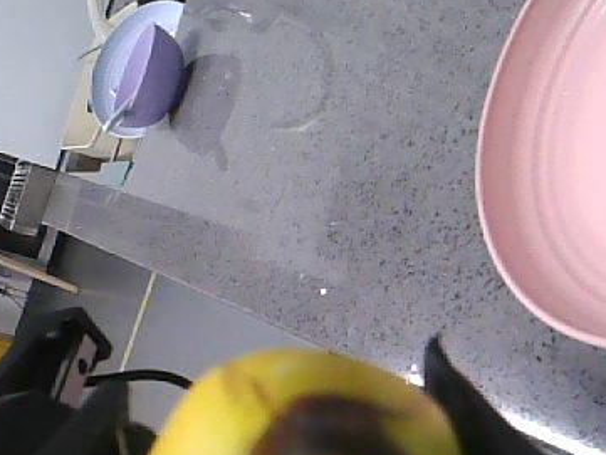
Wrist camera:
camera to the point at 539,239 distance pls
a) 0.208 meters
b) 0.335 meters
b
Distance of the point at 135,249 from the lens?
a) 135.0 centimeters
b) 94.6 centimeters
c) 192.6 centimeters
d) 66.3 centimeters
b
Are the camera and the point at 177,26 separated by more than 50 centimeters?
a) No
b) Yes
b
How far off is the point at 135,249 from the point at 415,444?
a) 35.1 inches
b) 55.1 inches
a
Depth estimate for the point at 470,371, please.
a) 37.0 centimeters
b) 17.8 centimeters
a
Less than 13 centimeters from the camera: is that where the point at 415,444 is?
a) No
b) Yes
b
